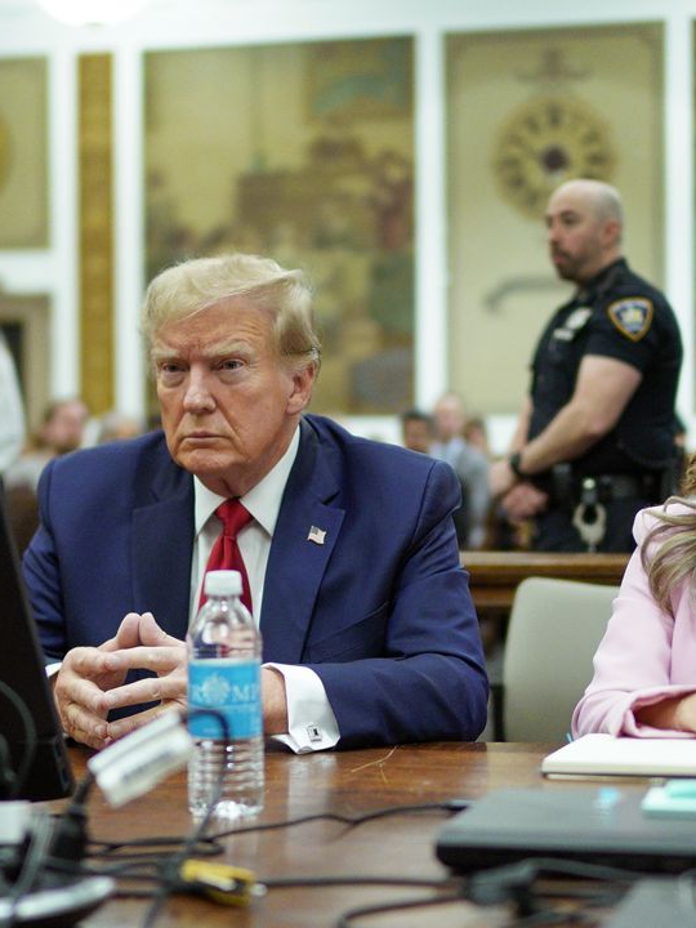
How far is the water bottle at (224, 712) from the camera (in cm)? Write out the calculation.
Opposite edges: (219, 570), (227, 824)
True size ≈ 25.4 cm
Size in the image = √((227 - 219)² + (824 - 570)²) = 254 px
Focal length ≈ 1670 px
Depth = focal length × true size / size in the image = 1670 × 25.4 / 254 = 167.0 cm
